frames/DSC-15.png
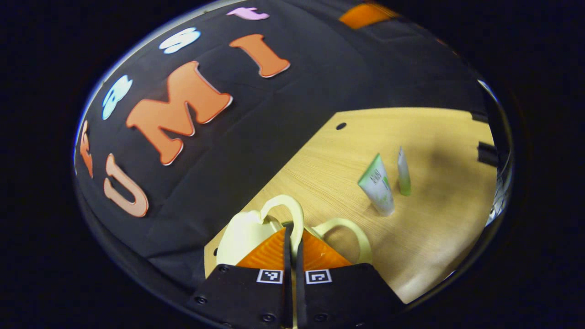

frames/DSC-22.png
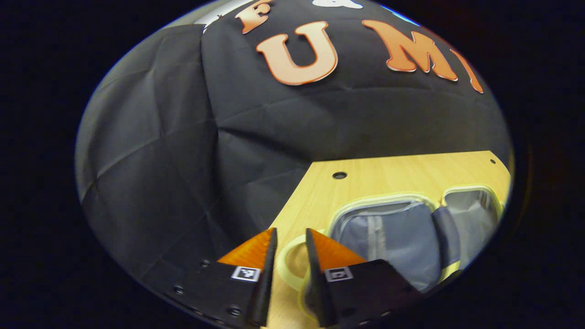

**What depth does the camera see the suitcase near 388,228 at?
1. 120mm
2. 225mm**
2

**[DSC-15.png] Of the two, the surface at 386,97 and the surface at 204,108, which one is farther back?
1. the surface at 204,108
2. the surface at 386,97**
2

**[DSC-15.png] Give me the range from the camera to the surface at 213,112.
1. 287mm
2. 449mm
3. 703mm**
2

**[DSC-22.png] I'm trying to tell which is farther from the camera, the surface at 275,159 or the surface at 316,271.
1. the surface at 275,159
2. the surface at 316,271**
1

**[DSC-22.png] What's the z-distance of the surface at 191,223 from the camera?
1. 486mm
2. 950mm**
1

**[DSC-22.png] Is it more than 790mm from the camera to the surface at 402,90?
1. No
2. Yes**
1

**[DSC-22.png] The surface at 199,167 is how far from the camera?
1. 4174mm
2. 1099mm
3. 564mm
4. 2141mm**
3

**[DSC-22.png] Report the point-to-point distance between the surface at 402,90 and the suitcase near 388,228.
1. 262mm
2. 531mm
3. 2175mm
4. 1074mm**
2

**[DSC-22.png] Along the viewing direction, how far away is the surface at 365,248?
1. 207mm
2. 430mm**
1

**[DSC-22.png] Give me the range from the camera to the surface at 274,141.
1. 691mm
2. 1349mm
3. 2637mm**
1

